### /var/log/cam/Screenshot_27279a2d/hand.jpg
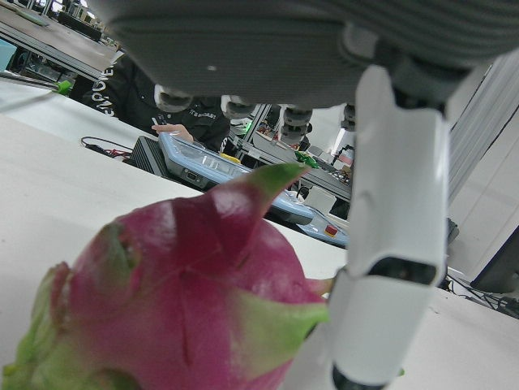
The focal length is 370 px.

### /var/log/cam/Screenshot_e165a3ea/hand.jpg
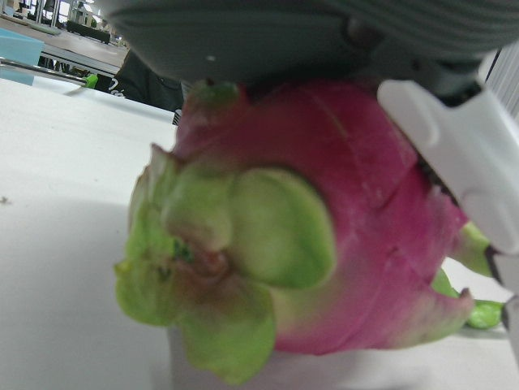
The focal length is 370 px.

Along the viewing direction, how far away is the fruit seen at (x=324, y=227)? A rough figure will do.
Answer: 0.08 m.
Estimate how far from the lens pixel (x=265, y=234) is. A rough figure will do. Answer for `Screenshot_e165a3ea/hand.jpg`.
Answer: 0.08 m.
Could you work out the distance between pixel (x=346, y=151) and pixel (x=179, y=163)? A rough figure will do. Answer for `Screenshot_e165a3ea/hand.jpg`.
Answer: 0.04 m.
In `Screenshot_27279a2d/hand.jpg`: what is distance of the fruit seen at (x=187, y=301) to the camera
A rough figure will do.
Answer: 0.12 m.
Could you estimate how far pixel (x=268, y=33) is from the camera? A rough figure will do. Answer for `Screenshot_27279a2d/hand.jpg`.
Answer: 0.08 m.
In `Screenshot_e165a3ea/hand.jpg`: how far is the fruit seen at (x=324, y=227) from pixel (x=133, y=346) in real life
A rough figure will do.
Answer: 0.08 m.
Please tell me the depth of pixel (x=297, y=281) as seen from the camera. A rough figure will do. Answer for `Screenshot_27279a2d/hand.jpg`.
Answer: 0.15 m.
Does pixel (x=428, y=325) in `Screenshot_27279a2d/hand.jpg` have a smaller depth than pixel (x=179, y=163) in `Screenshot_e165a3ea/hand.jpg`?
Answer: Nope.
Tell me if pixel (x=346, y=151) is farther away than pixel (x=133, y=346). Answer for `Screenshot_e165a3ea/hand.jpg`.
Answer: Nope.
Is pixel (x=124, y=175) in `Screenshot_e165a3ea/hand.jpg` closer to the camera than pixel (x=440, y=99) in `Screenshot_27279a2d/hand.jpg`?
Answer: Nope.
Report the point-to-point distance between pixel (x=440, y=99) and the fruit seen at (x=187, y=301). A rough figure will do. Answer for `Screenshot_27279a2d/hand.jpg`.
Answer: 0.09 m.
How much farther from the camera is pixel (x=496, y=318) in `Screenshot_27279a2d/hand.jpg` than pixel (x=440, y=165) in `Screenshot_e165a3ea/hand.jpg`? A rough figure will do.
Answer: 0.67 m.
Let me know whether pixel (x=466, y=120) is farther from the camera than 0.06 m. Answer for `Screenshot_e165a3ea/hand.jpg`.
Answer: Yep.
